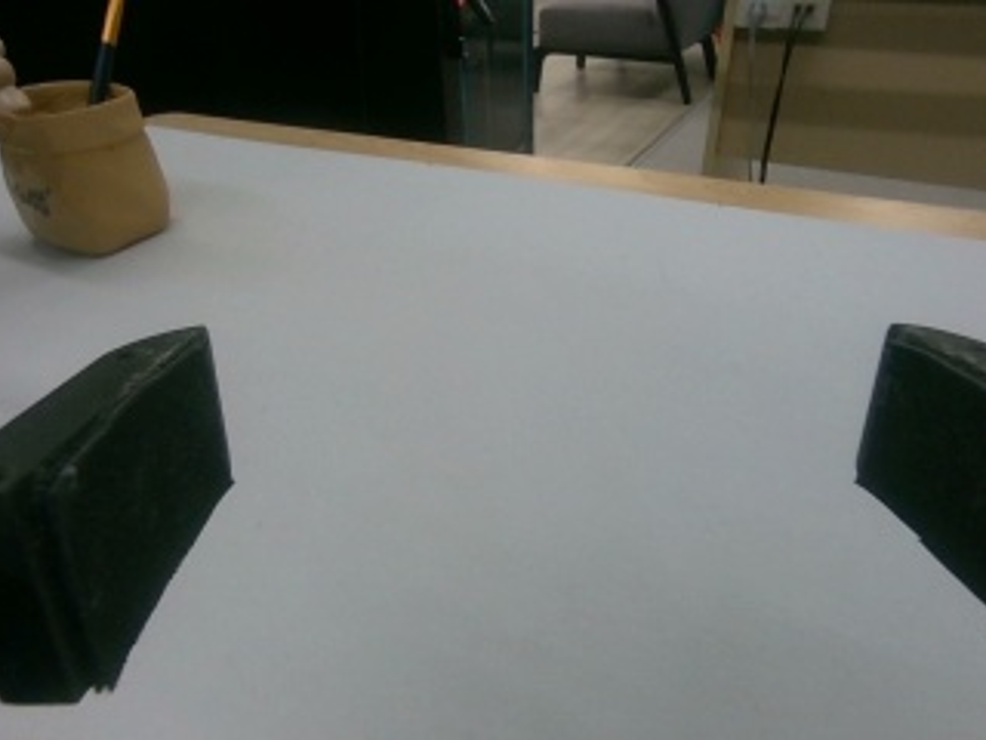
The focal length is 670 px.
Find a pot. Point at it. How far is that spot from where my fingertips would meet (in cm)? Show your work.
Where the fingertips would meet: at (547, 421), depth ≈ 11.2 cm
Pot: at (81, 177), depth ≈ 34.7 cm
Forward = object depth - fingertip depth = 34.7 - 11.2 = 23.5 cm
Right of the fingertips ≈ -22.5 cm
Down from the fingertips ≈ -11.0 cm
Distance = sqrt(forward^2 + right^2 + down^2) = sqrt(23.5^2 + (-22.5)^2 + (-11.0)^2) = 34.3 cm
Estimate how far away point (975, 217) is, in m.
0.42
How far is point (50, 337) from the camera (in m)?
0.30
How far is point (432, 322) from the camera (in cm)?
30.3
